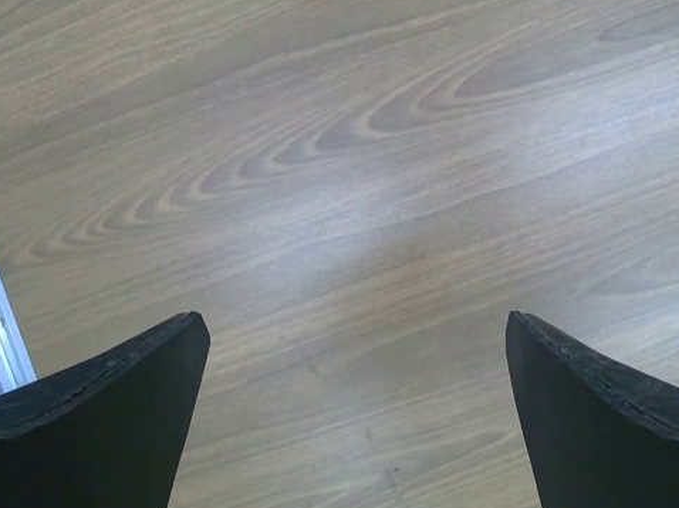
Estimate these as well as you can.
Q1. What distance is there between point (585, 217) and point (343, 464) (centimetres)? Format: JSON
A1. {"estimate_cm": 21.9}

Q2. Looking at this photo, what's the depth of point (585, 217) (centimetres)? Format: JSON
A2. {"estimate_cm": 33.7}

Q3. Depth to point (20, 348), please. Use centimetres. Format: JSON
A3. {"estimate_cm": 37.0}

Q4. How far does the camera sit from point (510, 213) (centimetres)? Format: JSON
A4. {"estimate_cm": 34.1}

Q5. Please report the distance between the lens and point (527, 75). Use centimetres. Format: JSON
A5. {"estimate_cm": 33.8}

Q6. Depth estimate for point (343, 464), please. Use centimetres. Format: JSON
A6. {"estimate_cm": 35.3}

